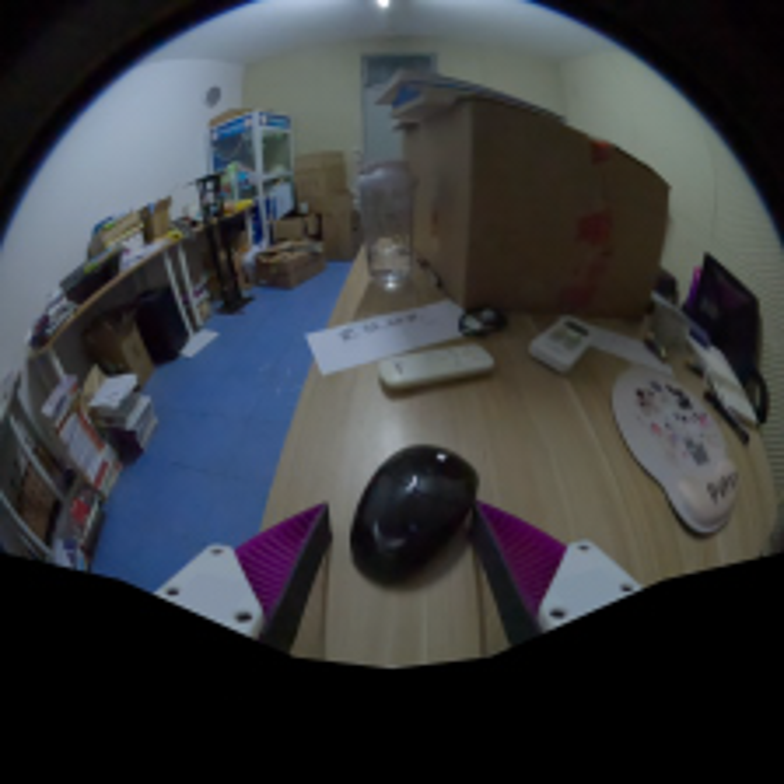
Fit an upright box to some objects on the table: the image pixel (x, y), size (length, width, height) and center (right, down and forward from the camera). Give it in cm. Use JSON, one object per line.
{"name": "black computer mouse", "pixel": [418, 498], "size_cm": [8.0, 5.4, 5.3], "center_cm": [1.1, 7.7, 17.3]}

